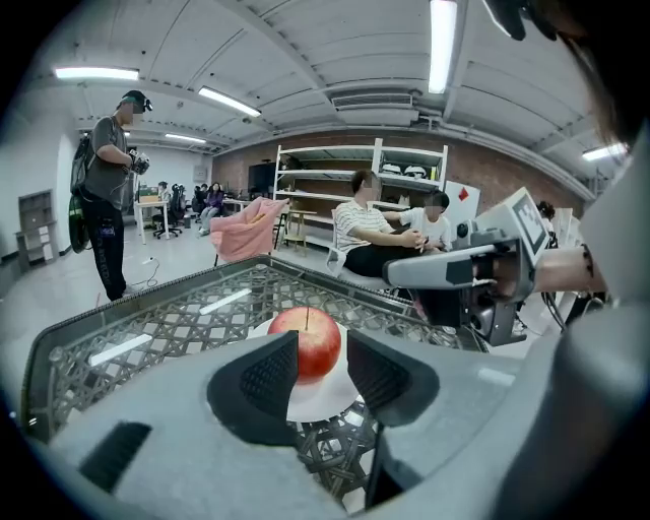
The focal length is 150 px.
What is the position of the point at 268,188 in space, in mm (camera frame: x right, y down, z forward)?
(-1381, -1674, 3464)

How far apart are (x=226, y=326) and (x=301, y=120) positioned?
14.759ft

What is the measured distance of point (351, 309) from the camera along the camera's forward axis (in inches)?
12.34

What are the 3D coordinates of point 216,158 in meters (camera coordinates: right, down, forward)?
(-4.405, -3.986, 4.868)

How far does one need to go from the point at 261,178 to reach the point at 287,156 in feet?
3.21

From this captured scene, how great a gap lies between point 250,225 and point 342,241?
2.748ft

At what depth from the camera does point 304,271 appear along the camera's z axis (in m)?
0.42

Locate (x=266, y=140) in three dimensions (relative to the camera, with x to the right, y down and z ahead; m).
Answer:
(-1.650, -3.284, 3.586)

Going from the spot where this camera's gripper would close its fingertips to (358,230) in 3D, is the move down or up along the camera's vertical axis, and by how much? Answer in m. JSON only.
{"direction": "up", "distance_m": 0.241}

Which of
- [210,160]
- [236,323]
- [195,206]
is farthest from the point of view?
[210,160]

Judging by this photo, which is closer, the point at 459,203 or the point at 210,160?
the point at 459,203

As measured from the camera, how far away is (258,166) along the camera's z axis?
11.262 feet

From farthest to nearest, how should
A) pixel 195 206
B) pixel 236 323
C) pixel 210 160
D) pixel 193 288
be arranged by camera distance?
pixel 210 160, pixel 195 206, pixel 193 288, pixel 236 323

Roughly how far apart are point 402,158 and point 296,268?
9.240 feet

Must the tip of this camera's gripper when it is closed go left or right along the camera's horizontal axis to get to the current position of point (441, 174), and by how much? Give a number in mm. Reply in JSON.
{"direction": "right", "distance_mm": 1644}

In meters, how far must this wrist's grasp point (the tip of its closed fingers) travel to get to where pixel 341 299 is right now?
0.24

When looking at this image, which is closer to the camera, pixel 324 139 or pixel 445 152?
pixel 445 152

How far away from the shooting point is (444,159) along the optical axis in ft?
5.37

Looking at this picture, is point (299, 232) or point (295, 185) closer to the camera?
point (299, 232)

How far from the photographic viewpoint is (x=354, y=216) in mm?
1118

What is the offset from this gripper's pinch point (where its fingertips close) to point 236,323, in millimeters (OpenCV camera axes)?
(-160, 62, 120)

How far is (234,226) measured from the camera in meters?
1.19

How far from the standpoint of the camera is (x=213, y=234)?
141.0 centimetres

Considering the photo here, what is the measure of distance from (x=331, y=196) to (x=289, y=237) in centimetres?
100.8

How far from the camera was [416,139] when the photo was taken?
2223mm

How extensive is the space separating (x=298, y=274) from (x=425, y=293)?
0.33 metres

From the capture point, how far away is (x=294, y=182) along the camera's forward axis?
3307 mm
